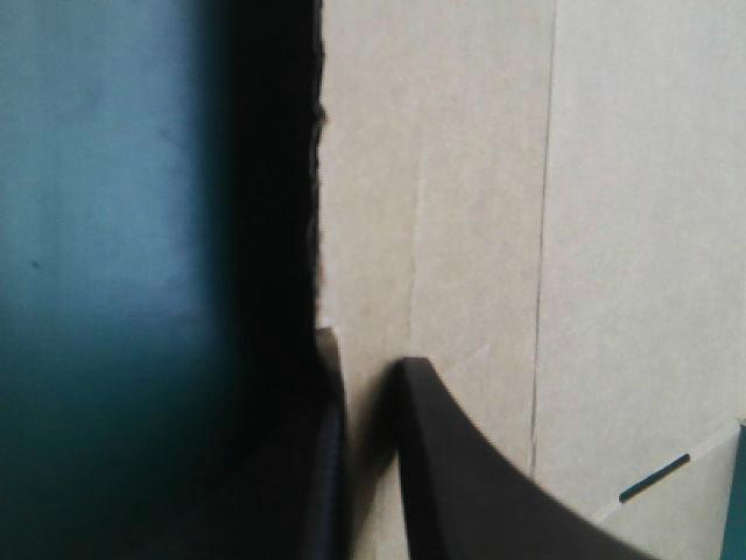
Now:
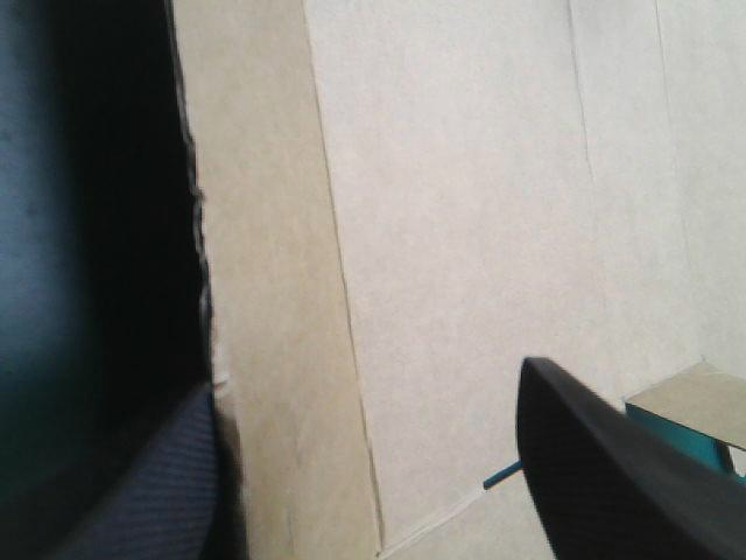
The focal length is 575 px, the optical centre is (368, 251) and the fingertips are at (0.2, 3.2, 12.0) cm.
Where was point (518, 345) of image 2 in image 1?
[670, 349]
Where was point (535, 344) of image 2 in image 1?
[683, 350]
